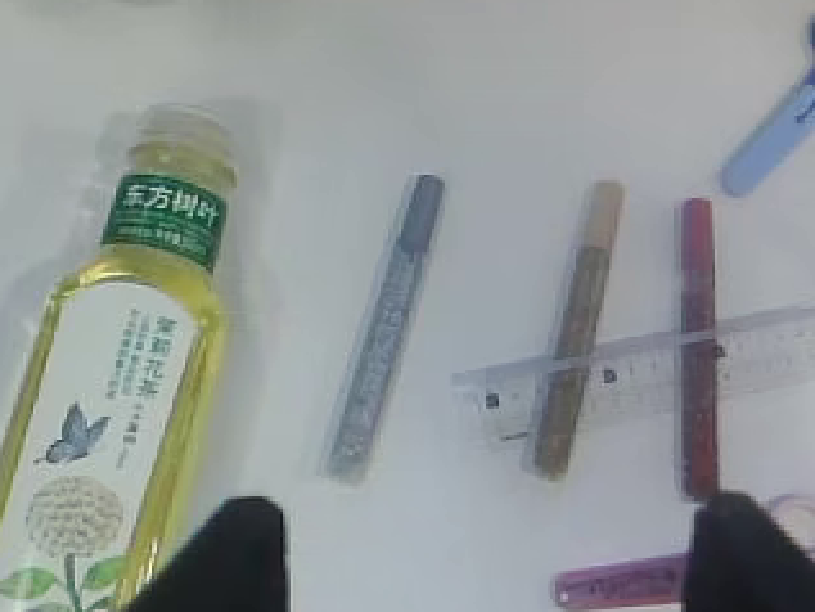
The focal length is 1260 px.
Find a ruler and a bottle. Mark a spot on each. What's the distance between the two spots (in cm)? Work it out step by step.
Ruler: pixel (777, 348), depth ≈ 53.2 cm
Bottle: pixel (96, 459), depth ≈ 40.4 cm
Gap across the image ≈ 25.0 cm
Depth gap = 53.2 - 40.4 = 12.8 cm
Distance = √(gap across the image² + depth gap²) = √(25.0² + 12.8²) = 28.1 cm
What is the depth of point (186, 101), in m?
0.52
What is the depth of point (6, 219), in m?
0.49
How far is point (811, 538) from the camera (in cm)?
51.6
